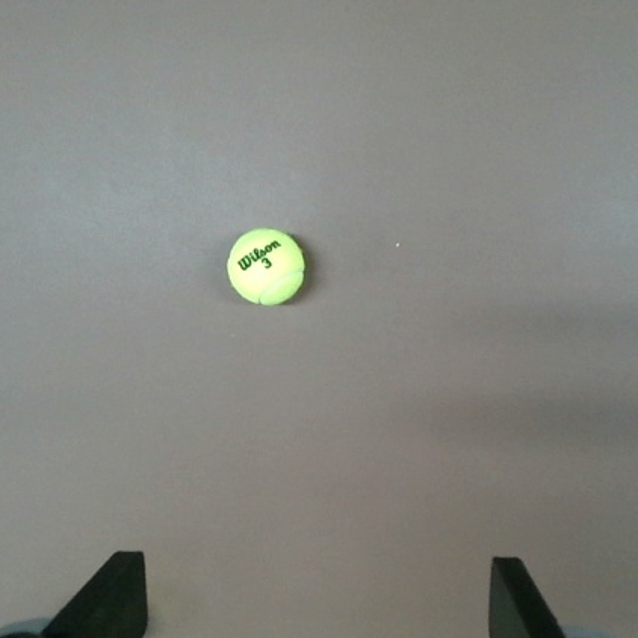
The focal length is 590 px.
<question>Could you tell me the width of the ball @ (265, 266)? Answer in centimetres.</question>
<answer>6.9 cm.</answer>
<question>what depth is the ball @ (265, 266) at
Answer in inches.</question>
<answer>20.1 in.</answer>
